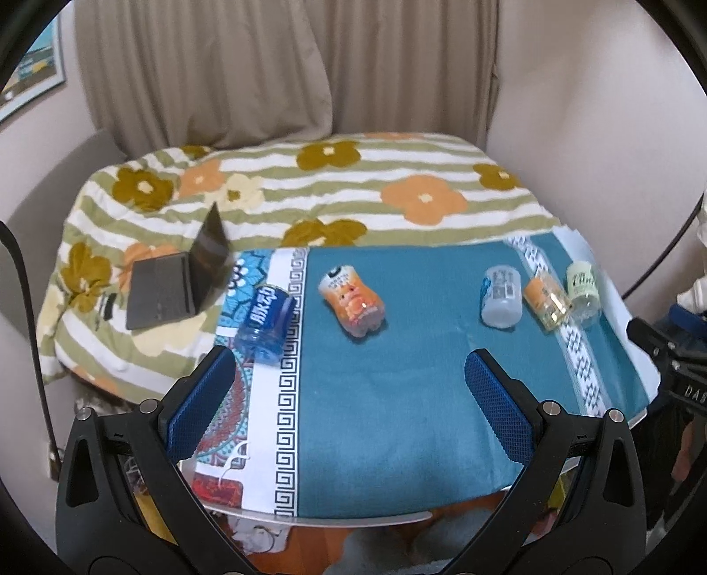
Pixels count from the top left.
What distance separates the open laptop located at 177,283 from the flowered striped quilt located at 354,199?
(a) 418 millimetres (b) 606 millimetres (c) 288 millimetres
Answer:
b
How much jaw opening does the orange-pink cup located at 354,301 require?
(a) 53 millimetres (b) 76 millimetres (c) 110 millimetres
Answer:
a
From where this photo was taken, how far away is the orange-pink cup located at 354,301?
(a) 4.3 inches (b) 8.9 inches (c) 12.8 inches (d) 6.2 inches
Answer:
c
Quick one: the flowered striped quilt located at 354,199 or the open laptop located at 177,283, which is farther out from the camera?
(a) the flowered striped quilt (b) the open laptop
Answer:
a
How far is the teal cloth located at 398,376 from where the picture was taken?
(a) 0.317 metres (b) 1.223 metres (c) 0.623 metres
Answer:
a
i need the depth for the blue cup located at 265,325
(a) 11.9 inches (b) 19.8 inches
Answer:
a
